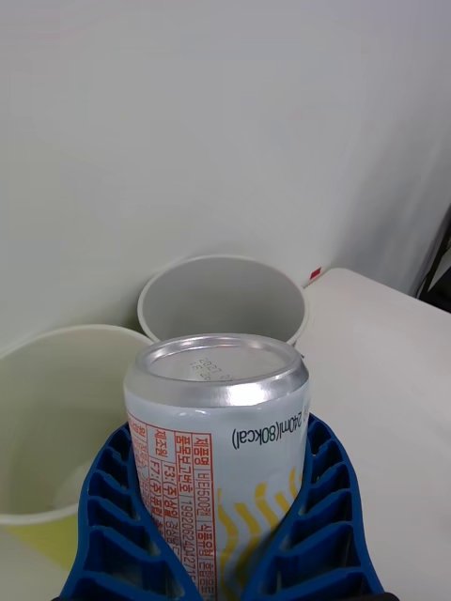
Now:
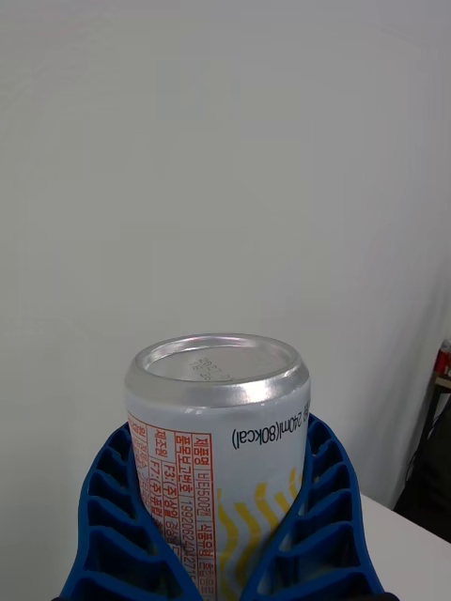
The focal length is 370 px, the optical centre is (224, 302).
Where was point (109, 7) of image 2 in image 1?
out of view
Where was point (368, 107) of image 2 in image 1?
out of view
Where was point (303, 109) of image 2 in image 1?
out of view
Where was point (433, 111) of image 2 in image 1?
out of view
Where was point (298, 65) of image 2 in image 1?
out of view
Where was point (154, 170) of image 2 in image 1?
out of view
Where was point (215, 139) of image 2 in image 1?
out of view
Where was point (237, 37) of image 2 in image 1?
out of view
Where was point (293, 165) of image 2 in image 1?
out of view
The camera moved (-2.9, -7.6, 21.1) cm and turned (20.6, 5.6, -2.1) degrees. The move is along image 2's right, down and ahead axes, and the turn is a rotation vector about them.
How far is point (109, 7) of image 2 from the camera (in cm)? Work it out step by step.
In image 1: out of view, so can't triangulate
Estimated depth ~ 20.4 cm
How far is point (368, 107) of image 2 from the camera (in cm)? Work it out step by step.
In image 1: out of view, so can't triangulate
Estimated depth ~ 41.1 cm
